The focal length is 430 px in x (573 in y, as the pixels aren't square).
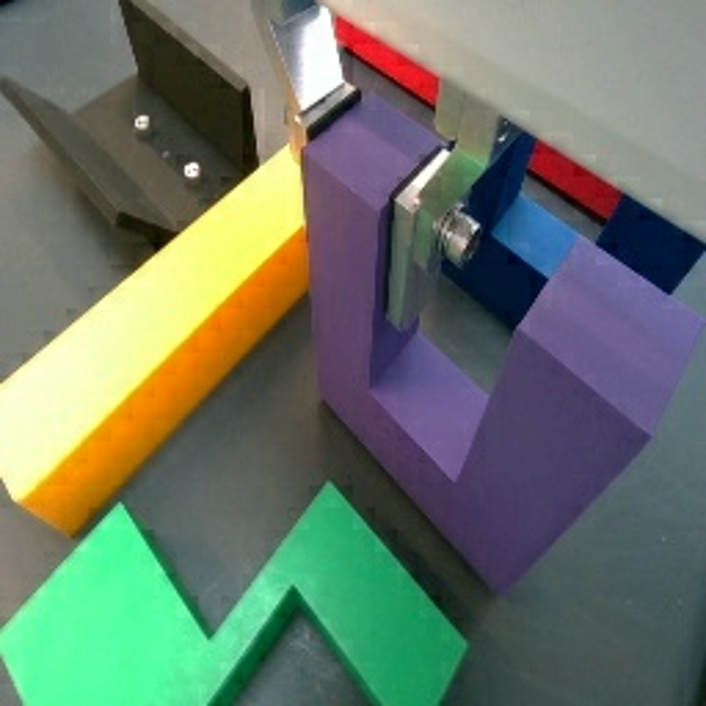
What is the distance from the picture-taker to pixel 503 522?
143mm

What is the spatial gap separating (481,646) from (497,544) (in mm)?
34

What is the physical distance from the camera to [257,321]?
0.680 feet

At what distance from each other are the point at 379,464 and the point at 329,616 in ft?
0.206

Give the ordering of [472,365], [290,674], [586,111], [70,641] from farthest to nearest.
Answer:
[472,365], [290,674], [70,641], [586,111]

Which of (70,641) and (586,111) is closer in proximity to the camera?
(586,111)

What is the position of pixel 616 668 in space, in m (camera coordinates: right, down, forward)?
(0.102, 0.090, 0.161)

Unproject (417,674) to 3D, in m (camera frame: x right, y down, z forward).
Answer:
(0.022, 0.074, 0.132)

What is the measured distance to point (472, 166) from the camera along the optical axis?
10.7 centimetres

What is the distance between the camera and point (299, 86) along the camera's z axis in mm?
125

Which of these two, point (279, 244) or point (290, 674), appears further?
point (279, 244)

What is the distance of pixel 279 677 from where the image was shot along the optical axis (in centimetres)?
15.5

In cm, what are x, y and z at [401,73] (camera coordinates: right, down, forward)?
(4.0, -14.9, 30.3)

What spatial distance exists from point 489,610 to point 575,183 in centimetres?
19.4

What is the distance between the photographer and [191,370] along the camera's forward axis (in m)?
0.185

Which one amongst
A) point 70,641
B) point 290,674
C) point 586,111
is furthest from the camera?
point 290,674

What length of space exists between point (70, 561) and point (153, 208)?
5.91 inches

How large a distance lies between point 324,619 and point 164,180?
0.210m

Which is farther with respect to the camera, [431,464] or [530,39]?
[431,464]

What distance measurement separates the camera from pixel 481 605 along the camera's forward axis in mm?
168

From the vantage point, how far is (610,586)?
173mm

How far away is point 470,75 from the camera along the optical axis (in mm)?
74

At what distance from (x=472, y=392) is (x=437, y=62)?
0.116 metres
